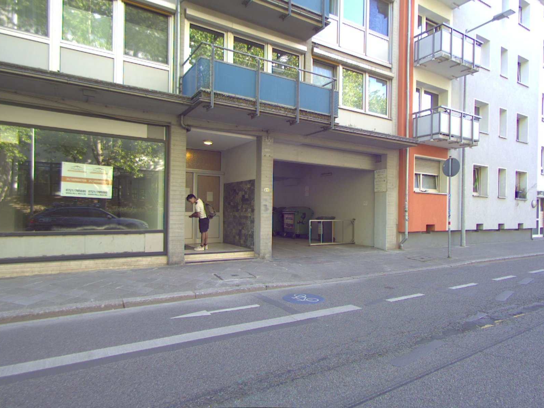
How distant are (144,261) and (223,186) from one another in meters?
4.29

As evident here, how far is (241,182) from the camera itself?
10.2 meters

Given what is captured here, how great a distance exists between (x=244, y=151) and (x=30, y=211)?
1397 cm

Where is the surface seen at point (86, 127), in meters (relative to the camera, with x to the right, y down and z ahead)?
(-4.06, -1.61, 7.18)

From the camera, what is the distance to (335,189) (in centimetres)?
1466

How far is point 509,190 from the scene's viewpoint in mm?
16854

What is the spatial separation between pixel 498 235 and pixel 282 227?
10474mm

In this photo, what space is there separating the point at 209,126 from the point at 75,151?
701 centimetres

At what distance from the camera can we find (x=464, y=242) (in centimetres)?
1460

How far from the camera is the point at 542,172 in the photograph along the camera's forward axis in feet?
62.1

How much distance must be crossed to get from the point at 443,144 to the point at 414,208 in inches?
116

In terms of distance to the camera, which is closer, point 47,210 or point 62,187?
point 62,187

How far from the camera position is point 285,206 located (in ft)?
52.2

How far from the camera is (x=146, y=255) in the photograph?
308 inches

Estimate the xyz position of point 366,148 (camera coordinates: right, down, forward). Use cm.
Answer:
(329, -185, 1184)

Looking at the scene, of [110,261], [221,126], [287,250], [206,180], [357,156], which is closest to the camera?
[110,261]

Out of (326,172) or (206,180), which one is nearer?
(206,180)

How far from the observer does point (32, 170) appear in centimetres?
1627

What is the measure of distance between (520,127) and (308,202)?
11770 mm

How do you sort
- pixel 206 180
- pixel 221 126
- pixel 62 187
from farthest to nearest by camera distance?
pixel 206 180 > pixel 221 126 > pixel 62 187

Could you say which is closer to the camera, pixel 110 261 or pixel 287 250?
pixel 110 261

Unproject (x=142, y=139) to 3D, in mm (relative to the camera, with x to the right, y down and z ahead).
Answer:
(-3145, -1517, 8038)

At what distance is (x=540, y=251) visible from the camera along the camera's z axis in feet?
43.0
